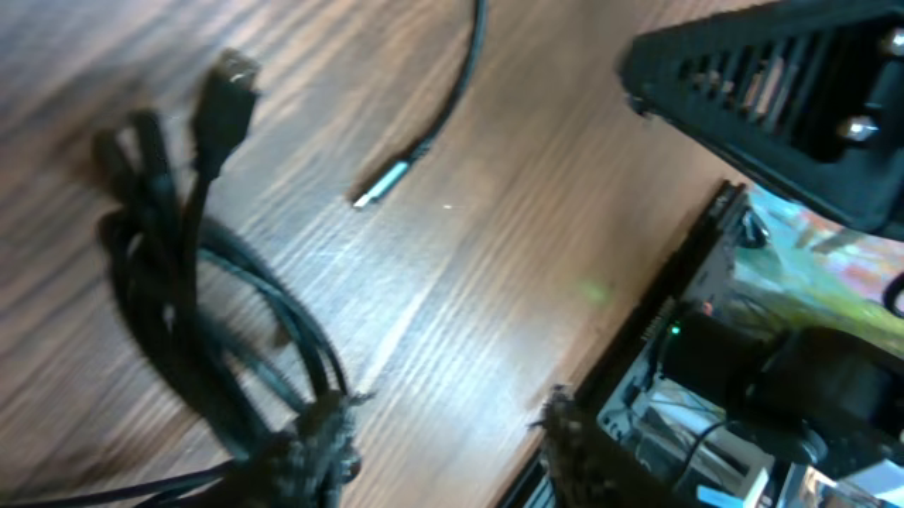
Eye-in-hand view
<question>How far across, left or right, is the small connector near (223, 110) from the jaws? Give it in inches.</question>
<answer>Left: 3.1 inches</answer>
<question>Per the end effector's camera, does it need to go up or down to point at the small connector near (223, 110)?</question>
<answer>Up</answer>
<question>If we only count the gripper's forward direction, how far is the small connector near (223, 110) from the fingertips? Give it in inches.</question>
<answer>Around 3.6 inches</answer>
